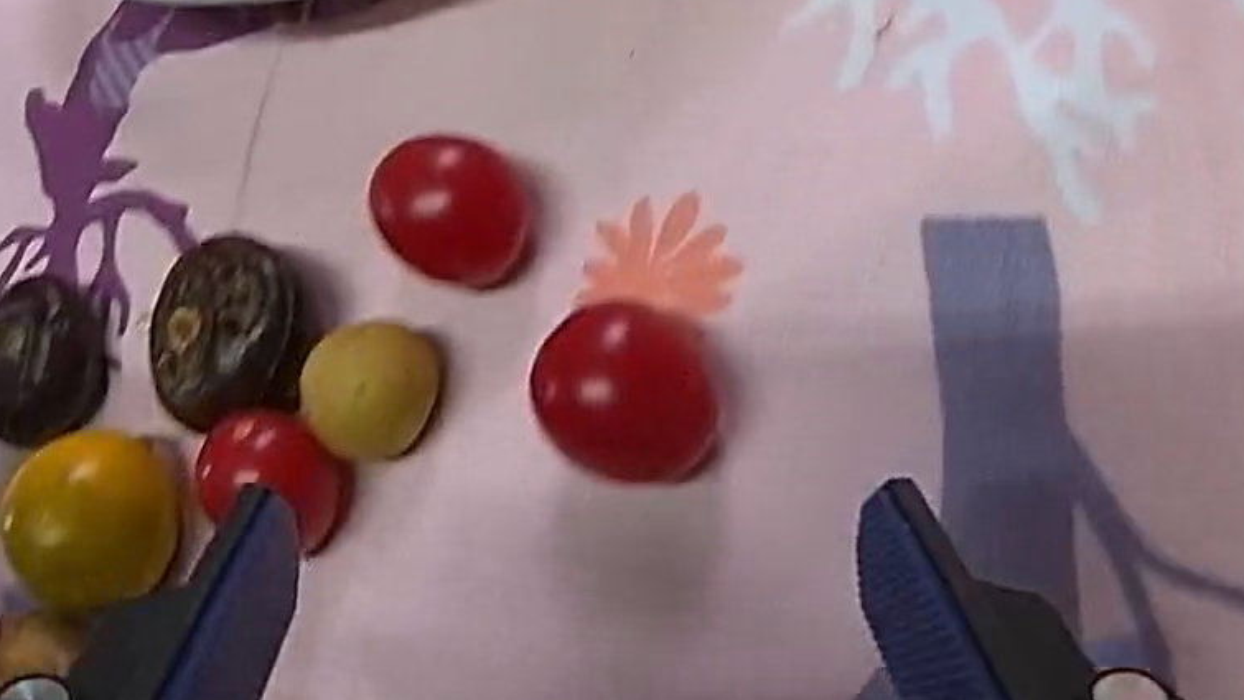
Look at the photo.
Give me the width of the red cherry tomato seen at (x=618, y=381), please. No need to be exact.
The red cherry tomato seen at (x=618, y=381) has a width of 30 mm.
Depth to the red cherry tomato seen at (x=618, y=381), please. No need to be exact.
From the lens, the red cherry tomato seen at (x=618, y=381) is about 162 mm away.
